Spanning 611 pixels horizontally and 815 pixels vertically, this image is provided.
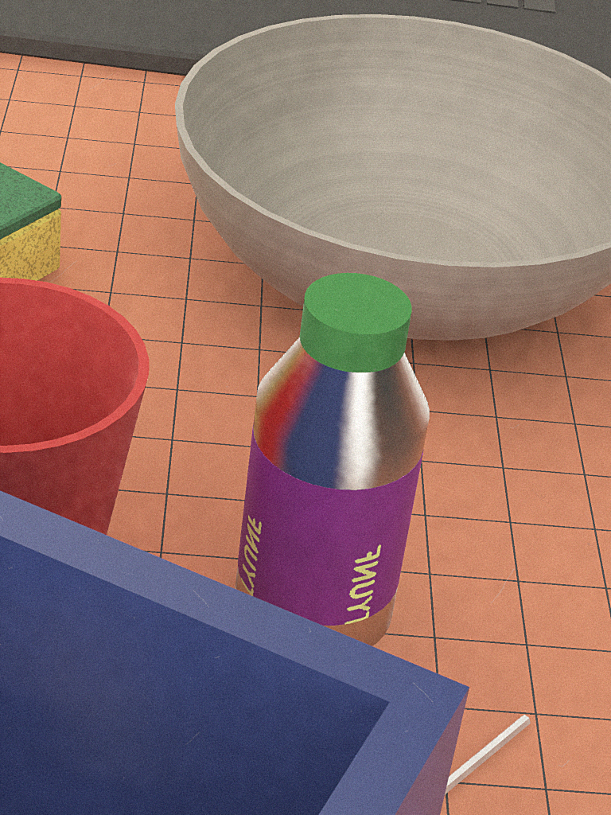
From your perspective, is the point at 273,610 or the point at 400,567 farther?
the point at 400,567

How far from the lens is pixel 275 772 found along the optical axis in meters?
0.400

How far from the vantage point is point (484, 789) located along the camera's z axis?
51.3 cm

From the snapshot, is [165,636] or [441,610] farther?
[441,610]

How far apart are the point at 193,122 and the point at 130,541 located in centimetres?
19.6

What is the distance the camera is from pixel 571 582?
58.7cm

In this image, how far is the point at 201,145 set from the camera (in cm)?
70.6

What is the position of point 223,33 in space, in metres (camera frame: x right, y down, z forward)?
(-0.039, -0.177, 0.852)

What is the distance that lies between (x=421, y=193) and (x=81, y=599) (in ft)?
1.315

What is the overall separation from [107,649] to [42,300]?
0.172 m

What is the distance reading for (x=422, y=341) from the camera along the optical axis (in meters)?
0.688

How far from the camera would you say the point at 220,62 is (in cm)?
71.9

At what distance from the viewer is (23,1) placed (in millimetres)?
857

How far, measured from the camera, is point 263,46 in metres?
0.738

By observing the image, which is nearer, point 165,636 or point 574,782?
point 165,636

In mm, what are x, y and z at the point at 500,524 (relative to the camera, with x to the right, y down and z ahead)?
(66, 40, 606)

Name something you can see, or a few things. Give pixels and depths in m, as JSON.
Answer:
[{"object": "bowl", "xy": [407, 165], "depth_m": 0.767}]

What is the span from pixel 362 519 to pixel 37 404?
11.7 centimetres
